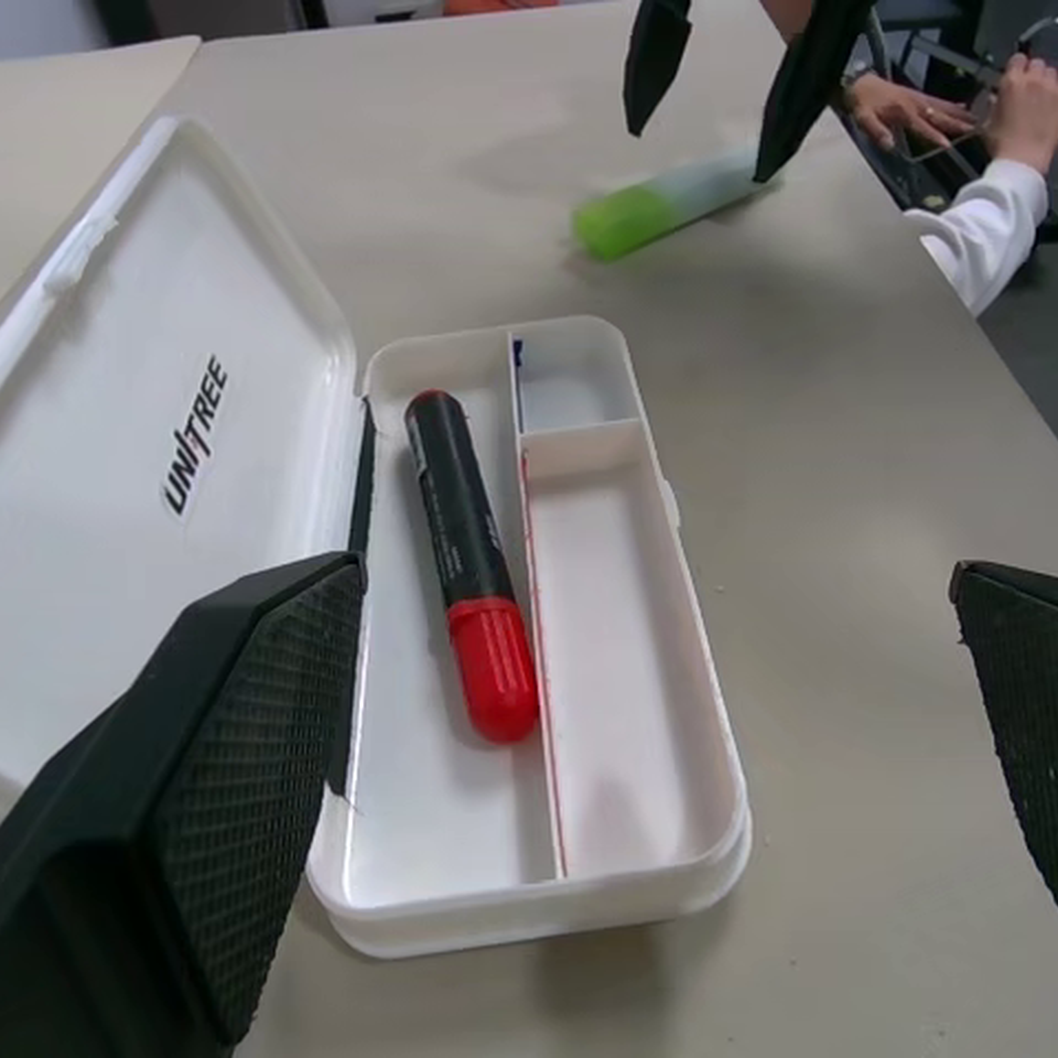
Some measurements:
Please report the distance between the lens and the red marker @ <483, 616>.
=> 20.3 centimetres
I'm about to grab the red marker @ <483, 616>. How wide is it?
=> 1.6 centimetres
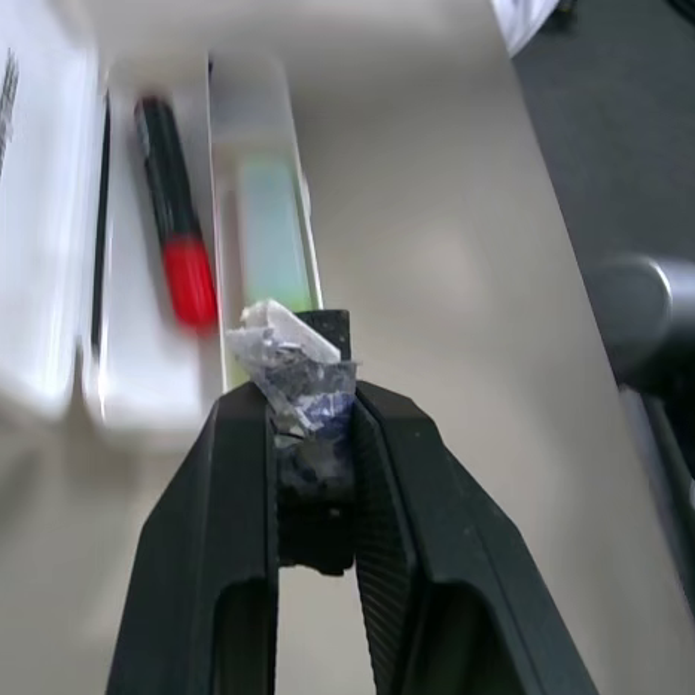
Please report the distance between the lens and the red marker @ <176, 222>.
=> 22.4 centimetres
